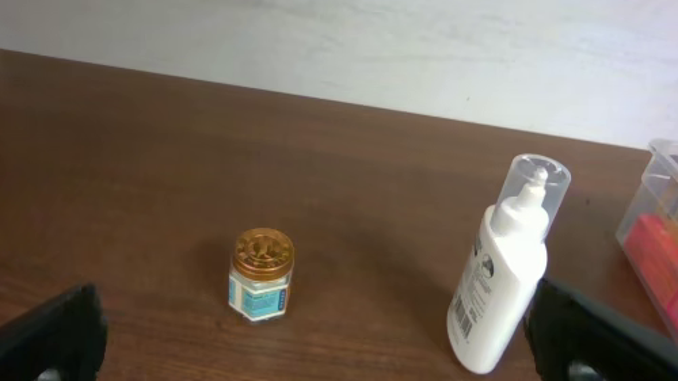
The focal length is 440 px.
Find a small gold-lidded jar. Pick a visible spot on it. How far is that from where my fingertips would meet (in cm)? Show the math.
Where the fingertips would meet: at (316, 304), depth ~ 9.5 cm
Small gold-lidded jar: at (263, 255), depth ~ 27.7 cm
Forward = object depth - fingertip depth = 27.7 - 9.5 = 18.2 cm
Right of the fingertips ~ -3.5 cm
Down from the fingertips ~ 3.3 cm
Straight-line distance = sqrt(forward**2 + right**2 + down**2) = sqrt(18.2**2 + (-3.5)**2 + 3.3**2) = 18.8 cm
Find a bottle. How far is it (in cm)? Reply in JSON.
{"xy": [505, 269], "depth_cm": 23.1}
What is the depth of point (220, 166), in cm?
45.7
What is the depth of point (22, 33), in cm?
66.2
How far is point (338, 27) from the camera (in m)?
0.595
